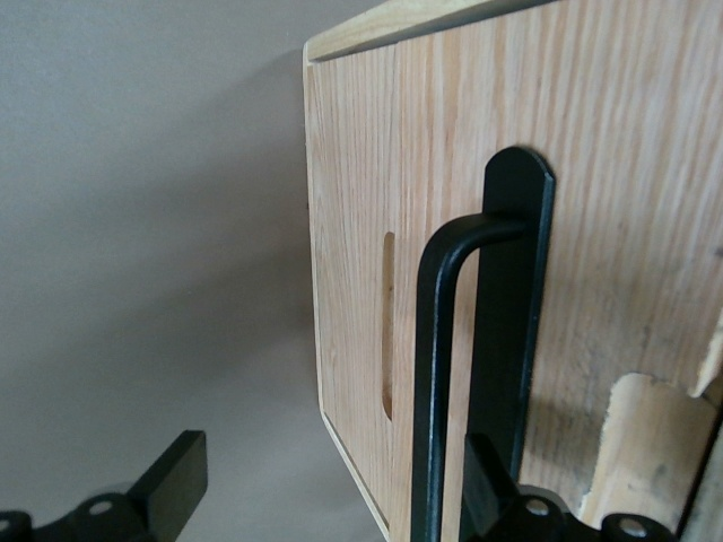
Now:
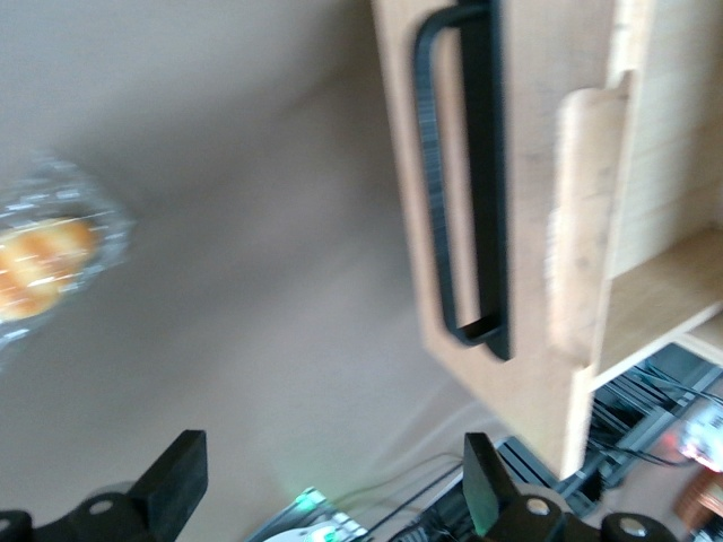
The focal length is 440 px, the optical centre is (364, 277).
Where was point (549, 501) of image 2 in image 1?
on the gripper
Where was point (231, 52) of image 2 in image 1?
out of view
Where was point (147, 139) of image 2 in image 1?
out of view
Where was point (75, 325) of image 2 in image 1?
out of view
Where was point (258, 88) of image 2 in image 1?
[5, 236]
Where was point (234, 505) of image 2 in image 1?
out of view
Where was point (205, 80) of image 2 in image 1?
out of view
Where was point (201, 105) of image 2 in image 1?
out of view
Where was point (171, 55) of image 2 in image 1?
out of view
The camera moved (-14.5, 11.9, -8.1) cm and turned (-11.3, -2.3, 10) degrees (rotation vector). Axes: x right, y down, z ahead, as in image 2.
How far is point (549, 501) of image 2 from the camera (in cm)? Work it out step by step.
Same point in image 1: it moves with the camera, so can't triangulate
Estimated depth ~ 10.3 cm
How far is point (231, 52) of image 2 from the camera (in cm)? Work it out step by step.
Same point in image 1: out of view, so can't triangulate
Estimated depth ~ 35.7 cm
